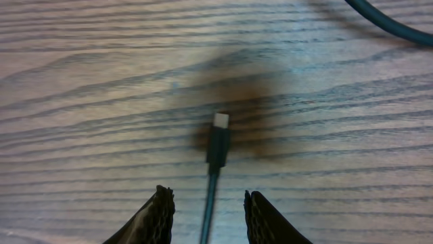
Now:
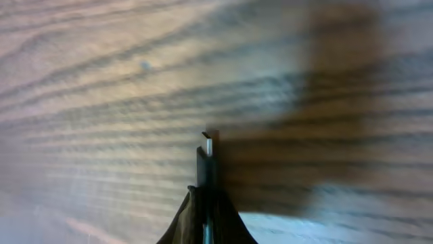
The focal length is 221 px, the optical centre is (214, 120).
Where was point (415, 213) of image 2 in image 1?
[358, 183]
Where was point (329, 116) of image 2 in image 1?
[306, 122]
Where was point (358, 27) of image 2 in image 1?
[320, 69]
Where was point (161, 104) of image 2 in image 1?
[185, 115]
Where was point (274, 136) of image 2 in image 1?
[271, 137]
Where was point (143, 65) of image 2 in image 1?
[174, 85]
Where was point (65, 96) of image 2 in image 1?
[88, 109]
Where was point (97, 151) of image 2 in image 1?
[111, 159]
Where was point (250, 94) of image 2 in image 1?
[256, 108]
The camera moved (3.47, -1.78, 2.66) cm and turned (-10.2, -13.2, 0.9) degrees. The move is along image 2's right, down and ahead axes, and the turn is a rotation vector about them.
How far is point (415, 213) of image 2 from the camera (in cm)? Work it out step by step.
Match in image 1: (358, 183)
Lens distortion: small
With the camera's turn undone = (358, 183) rotated by (10.2, 13.2, -0.9) degrees = (438, 147)
Shift in y = 147 - 213 = -66 px
Pixels from centre = 147 - 120 = 27 px
Depth = (focal length * move down - pixels from centre * move ahead) / shift = (221 * (-1.78) - 27 * 2.66) / (-66) = (-393.38 - 71.82) / (-66) = -465.2 / (-66) = 7.0 cm
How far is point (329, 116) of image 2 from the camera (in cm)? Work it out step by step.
Match in image 1: (306, 122)
Lens distortion: small
With the camera's turn undone = (306, 122) rotated by (10.2, 13.2, -0.9) degrees = (375, 77)
Shift in x = 375 - 329 = 46 px
Pixels from centre = 375 - 214 = 161 px
Depth = (focal length * move right - pixels from centre * move ahead) / shift = (221 * 3.47 - 161 * 2.66) / 46 = (766.87 - 428.26) / 46 = 338.61 / 46 = 7.4 cm
